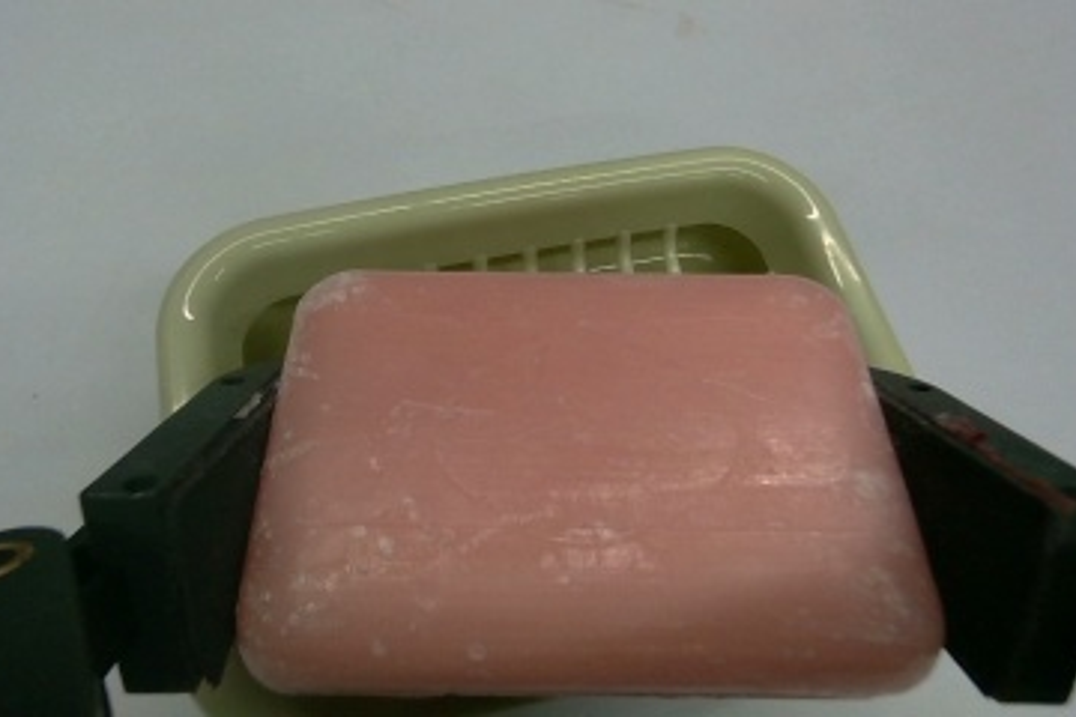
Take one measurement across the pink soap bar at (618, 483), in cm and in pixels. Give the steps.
Real span ≈ 7.1 cm
Endpoints: (265, 481), (901, 485)
Apparent span = sqrt((901 - 265)^2 + (485 - 481)^2) = 636 px
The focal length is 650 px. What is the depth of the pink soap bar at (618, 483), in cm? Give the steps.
Distance = focal length * real span / apparent span = 650 * 7.1 / 636 = 7.3 cm
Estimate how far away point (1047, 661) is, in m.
0.064
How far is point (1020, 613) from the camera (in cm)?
6.4
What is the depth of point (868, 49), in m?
0.183
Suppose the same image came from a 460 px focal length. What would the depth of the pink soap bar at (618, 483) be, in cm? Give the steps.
Distance = focal length * real span / apparent span = 460 * 7.1 / 636 = 5.1 cm
